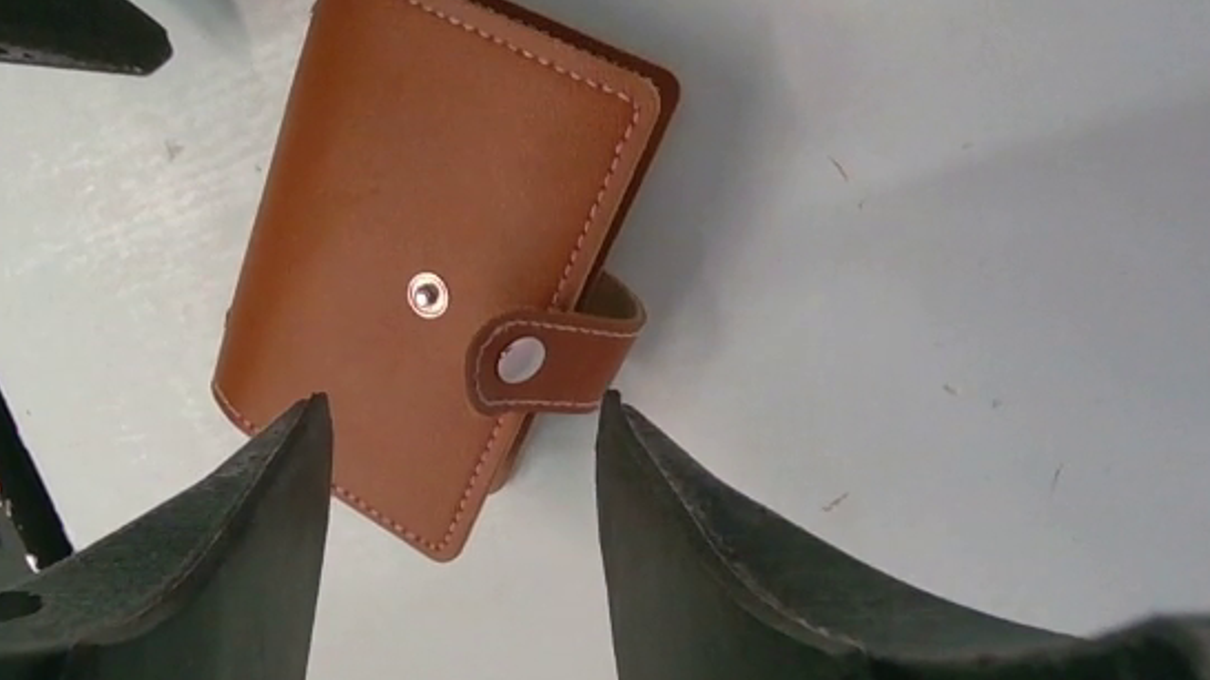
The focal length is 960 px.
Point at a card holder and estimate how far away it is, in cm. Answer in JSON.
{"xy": [426, 304], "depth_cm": 18.3}
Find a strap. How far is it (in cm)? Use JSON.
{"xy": [544, 364], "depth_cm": 17.6}
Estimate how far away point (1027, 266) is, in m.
0.175
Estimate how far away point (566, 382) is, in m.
0.180
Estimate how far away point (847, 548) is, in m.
0.202
